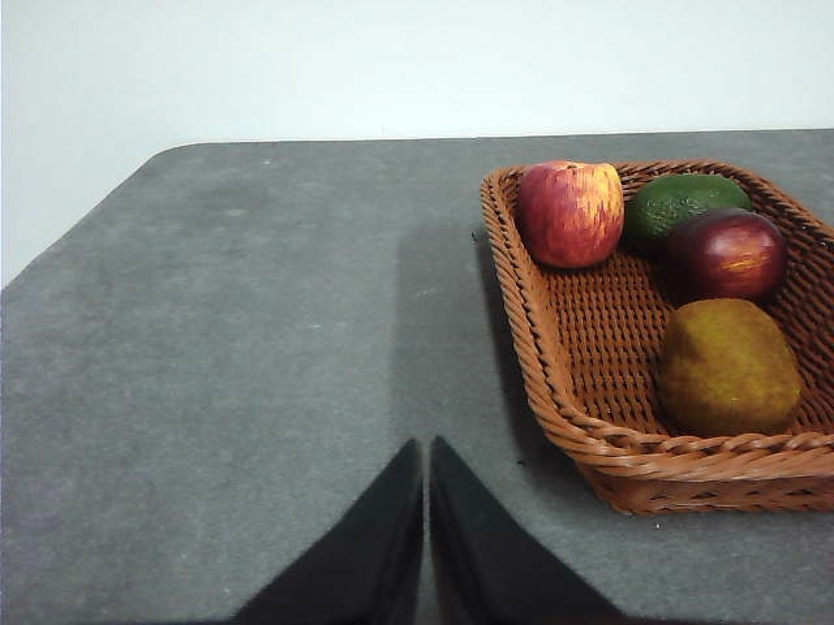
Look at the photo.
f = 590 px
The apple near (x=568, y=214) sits 37.1 centimeters from the camera.
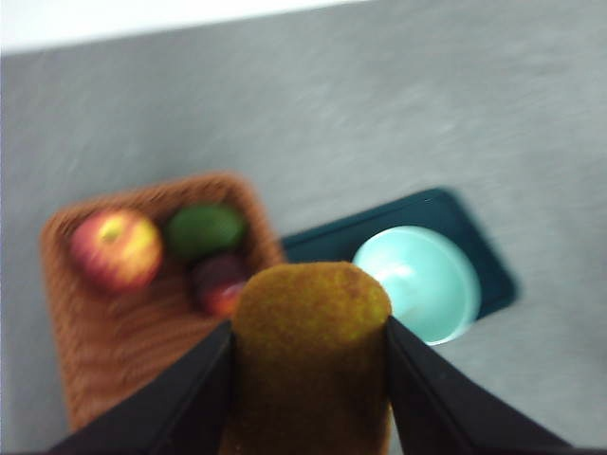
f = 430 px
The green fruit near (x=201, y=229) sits 39.8 centimeters from the camera.
